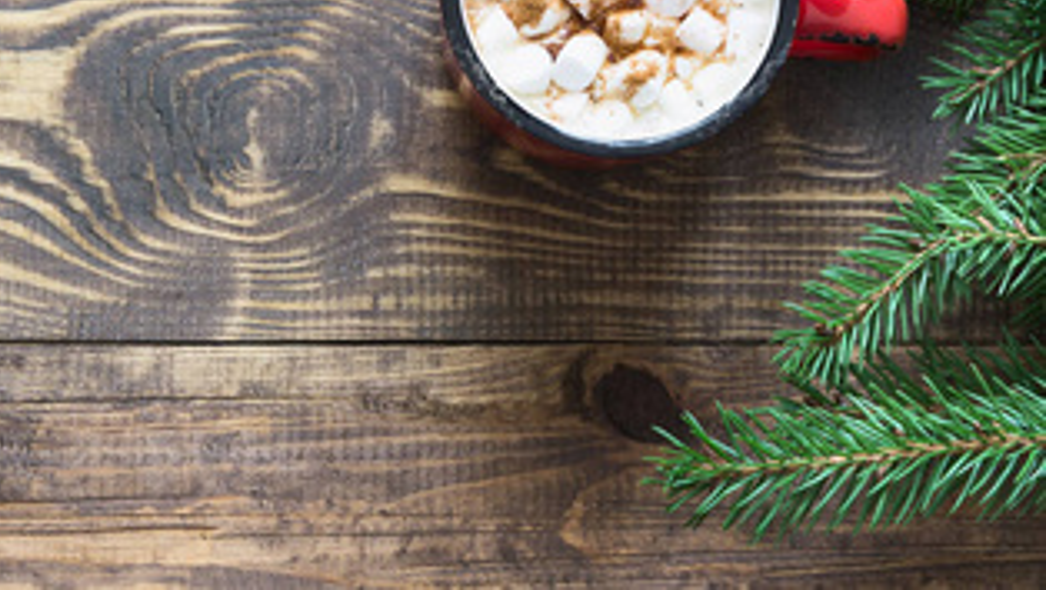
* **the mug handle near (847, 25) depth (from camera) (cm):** 49.4
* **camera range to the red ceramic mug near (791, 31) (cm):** 48.2
